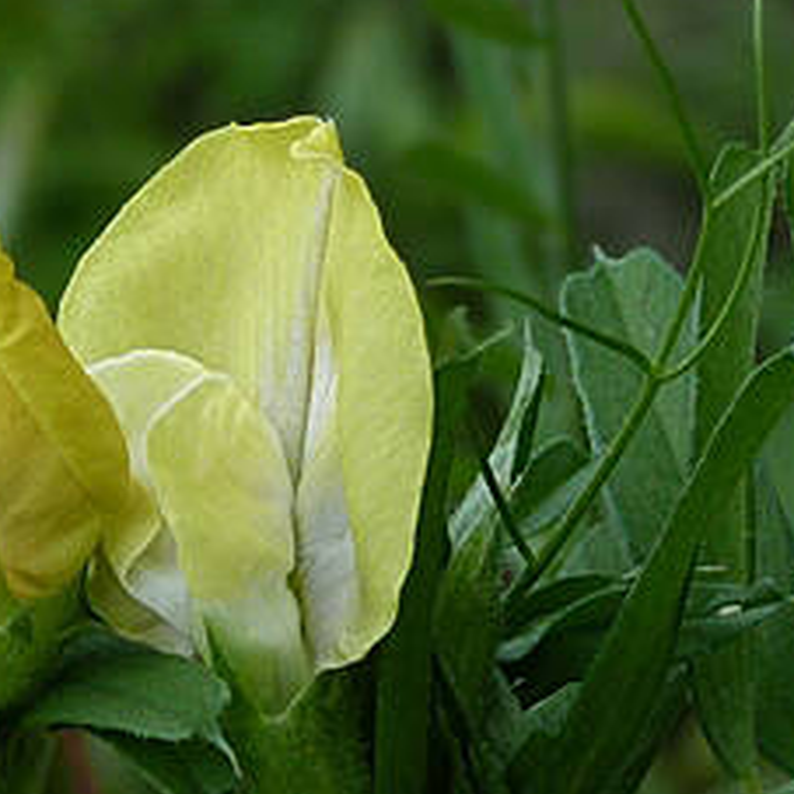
Please, the length of the narrow green leaf at pixel (750, 519)? About 0.025 meters.
